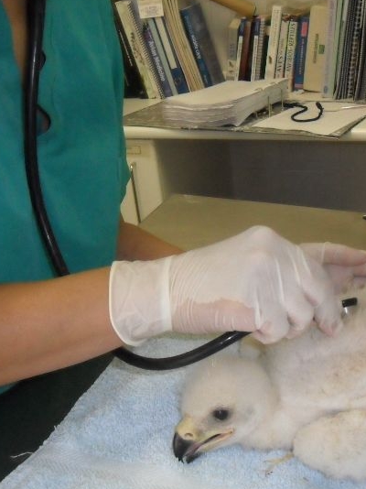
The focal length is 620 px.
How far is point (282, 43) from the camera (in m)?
2.30
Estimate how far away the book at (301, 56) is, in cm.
229.9
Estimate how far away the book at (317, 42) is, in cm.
225.8
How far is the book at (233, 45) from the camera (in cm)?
240.8
